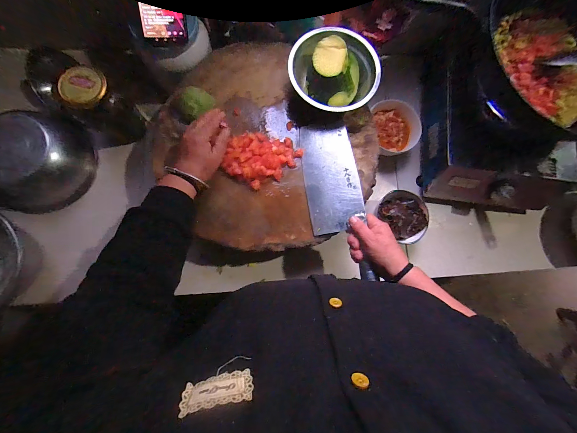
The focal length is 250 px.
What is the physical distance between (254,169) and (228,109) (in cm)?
13.7

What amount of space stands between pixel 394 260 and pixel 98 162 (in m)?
0.65

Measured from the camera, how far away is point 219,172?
458 millimetres

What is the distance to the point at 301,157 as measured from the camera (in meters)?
0.48

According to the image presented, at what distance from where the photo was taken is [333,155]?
46.8cm

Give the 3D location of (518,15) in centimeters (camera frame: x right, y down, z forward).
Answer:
(45.7, -39.8, 50.0)

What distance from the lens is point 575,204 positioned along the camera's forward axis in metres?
0.60

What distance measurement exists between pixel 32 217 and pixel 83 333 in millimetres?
372

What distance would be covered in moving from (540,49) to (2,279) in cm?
116.3

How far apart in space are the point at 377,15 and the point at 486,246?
0.56 metres

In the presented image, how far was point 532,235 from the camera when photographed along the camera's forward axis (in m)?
0.60

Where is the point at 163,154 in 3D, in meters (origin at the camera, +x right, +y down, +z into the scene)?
(-0.225, -0.112, 0.453)

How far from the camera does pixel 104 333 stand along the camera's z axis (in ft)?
1.01

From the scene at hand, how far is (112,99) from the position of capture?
463mm

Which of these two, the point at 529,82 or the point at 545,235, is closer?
the point at 529,82

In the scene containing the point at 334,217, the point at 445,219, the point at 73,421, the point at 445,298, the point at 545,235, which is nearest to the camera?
the point at 73,421

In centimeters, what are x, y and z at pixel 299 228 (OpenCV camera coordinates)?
(2.1, 2.2, 45.9)

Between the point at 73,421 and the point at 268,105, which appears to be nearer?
the point at 73,421

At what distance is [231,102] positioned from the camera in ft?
1.57

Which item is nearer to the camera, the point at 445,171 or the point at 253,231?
the point at 253,231

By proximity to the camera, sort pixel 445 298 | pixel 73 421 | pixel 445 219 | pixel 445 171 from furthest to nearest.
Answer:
pixel 445 219 → pixel 445 171 → pixel 445 298 → pixel 73 421

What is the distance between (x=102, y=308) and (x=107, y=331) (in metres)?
0.03

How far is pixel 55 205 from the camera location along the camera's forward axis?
52.5cm
